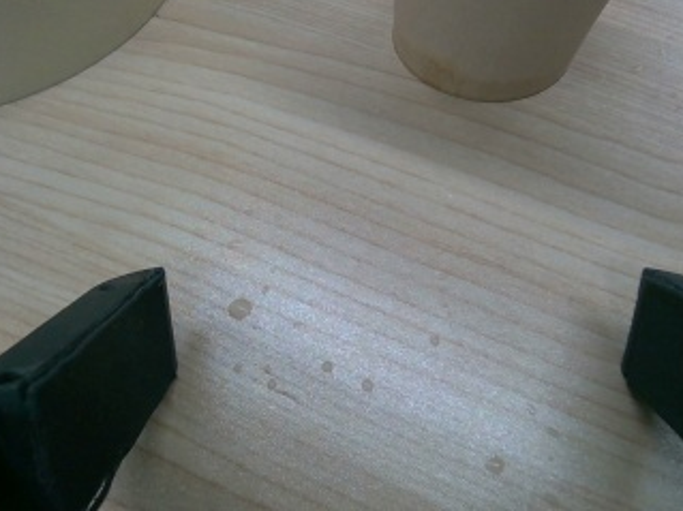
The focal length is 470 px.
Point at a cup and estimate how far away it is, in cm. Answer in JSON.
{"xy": [489, 48], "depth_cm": 11.5}
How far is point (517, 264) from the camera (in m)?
0.110
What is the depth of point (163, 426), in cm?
9.4
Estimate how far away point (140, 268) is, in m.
0.110
